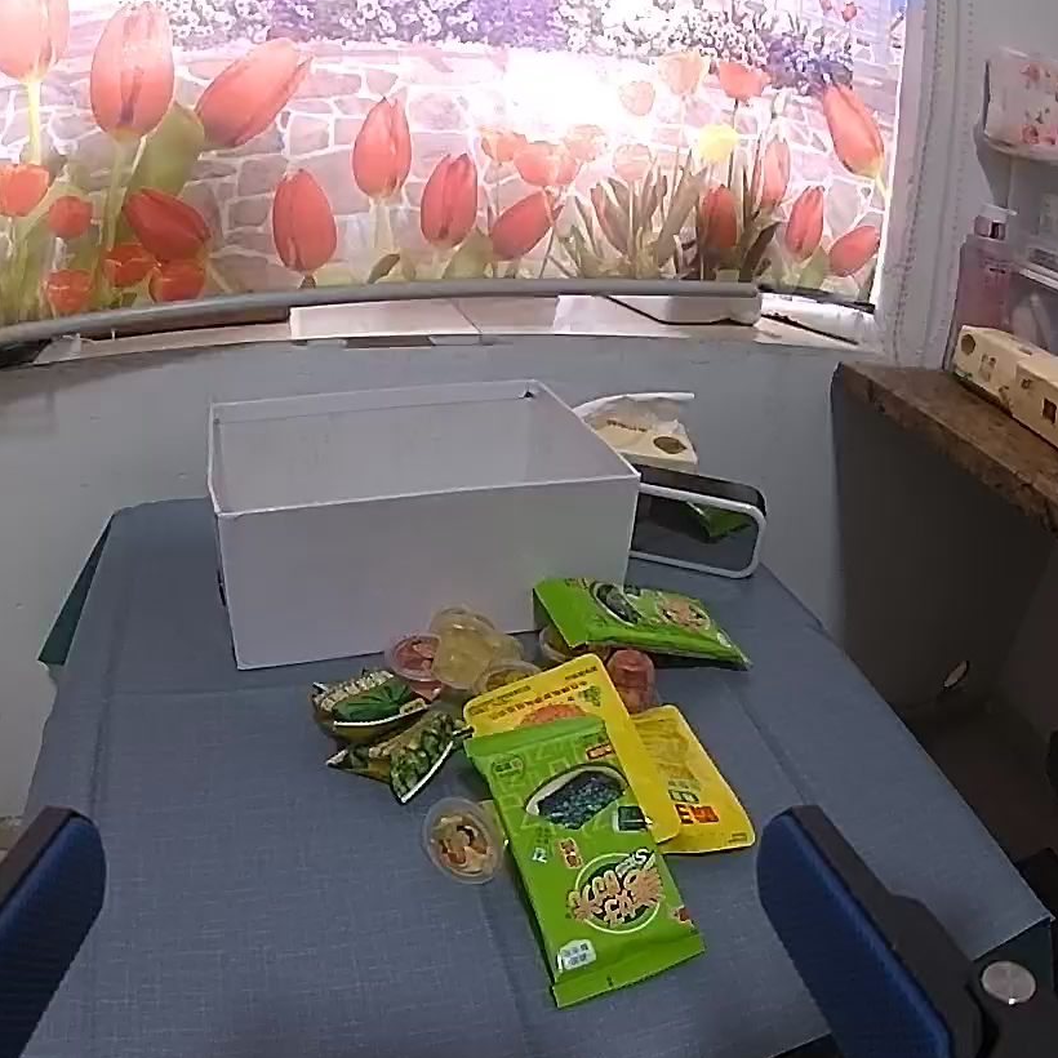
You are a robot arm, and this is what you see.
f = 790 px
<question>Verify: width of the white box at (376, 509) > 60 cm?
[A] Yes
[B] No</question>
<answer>B</answer>
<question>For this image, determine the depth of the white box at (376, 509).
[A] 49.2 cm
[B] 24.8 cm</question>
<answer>A</answer>
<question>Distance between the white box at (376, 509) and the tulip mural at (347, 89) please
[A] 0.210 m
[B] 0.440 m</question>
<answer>B</answer>
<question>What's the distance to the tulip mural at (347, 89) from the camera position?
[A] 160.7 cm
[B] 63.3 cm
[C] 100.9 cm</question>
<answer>B</answer>
